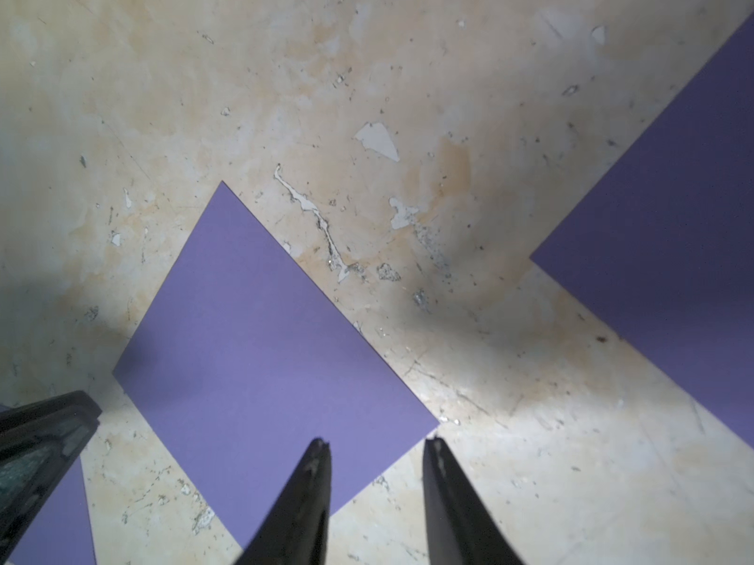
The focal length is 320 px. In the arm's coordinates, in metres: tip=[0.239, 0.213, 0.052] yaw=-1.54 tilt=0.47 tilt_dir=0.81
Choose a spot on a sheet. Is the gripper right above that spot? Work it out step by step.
Sheet: at (258, 358)
Going straight down, the gripper lands at: (405, 385)
Offset right in the image ≈ -0.076 m
Offset up in the image ≈ 0.002 m
Image right, in the arm's axes = (cos(yaw), sin(yaw)) = (cos(-1.54), sin(-1.54)) = (0.031, -1.000)
Image up, in the arm's axes = (-sin(yaw), cos(yaw)) = (1.000, 0.031)
Move = offset right × image right + offset up × image up = -0.076 × (0.031, -1.000) + 0.002 × (1.000, 0.031) = (0.000, 0.076) m
Target = tip + move = (0.239, 0.213) + (0.000, 0.076) = (0.239, 0.289) m
Length of the move = √(0.000² + 0.076²) = 0.076 m
Lined up (within 0.02 m)? 0.076 ≥ 0.02, so no
